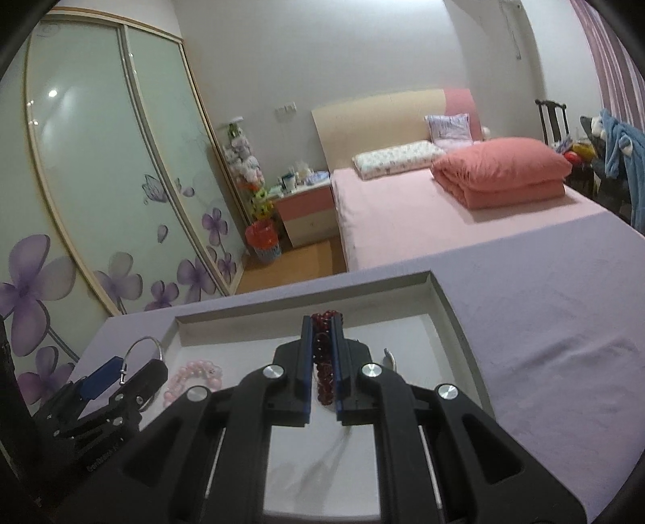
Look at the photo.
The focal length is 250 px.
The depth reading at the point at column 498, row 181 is 81 cm.
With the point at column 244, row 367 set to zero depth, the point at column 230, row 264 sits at 157 cm.
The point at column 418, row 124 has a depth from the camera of 170 cm.
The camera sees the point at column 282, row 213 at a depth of 188 cm.
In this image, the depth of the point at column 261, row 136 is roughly 186 cm.
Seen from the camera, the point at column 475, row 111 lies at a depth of 156 cm.
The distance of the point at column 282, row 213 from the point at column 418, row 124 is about 135 cm.
